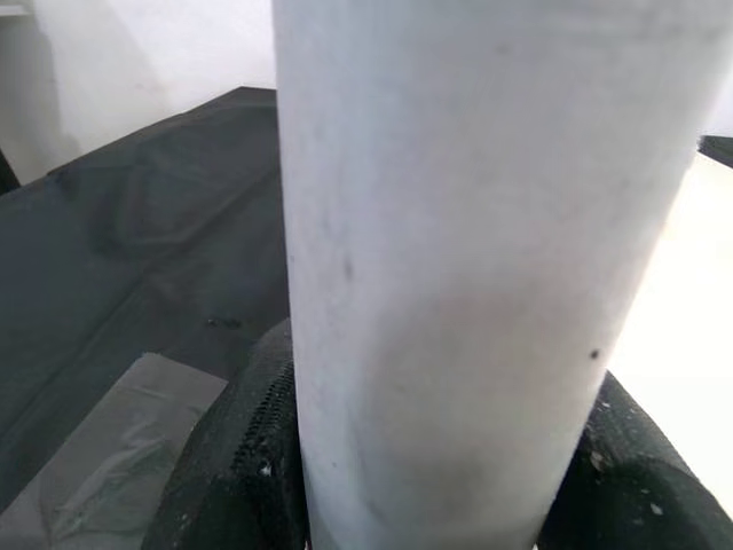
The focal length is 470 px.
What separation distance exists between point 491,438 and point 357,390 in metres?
0.02

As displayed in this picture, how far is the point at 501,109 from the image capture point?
3.9 centimetres

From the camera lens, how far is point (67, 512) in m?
0.15

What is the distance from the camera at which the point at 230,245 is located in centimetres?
27.3

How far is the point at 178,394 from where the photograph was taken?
0.19m

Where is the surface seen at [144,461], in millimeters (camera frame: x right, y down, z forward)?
(-79, 68, 164)

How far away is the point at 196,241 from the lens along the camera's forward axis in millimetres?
274

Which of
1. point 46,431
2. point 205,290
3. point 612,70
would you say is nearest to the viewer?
point 612,70

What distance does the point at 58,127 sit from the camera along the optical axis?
824 millimetres

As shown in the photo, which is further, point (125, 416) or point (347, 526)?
point (125, 416)

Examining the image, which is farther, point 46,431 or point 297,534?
point 46,431

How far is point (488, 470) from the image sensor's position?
5.3 centimetres

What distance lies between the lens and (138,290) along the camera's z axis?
0.24 m

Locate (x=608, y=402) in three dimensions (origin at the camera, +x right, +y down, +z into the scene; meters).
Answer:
(0.033, 0.018, 0.063)

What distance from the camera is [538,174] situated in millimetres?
41

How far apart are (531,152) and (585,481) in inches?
1.75

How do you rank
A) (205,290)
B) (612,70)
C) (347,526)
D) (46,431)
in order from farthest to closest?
(205,290)
(46,431)
(347,526)
(612,70)

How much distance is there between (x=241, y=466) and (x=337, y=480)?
0.039 feet

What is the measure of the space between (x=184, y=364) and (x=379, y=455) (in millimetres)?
169

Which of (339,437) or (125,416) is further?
(125,416)

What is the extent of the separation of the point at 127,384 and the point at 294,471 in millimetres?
157

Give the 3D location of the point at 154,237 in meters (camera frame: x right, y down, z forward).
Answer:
(-0.126, -0.019, 0.274)
